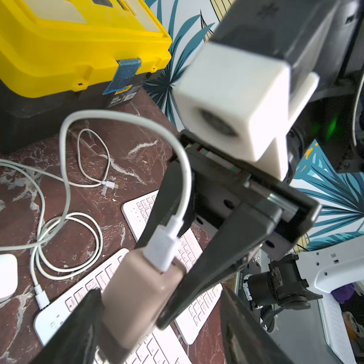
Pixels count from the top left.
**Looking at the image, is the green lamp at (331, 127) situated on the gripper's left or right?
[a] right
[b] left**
[a]

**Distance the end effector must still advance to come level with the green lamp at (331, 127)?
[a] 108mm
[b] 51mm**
[a]

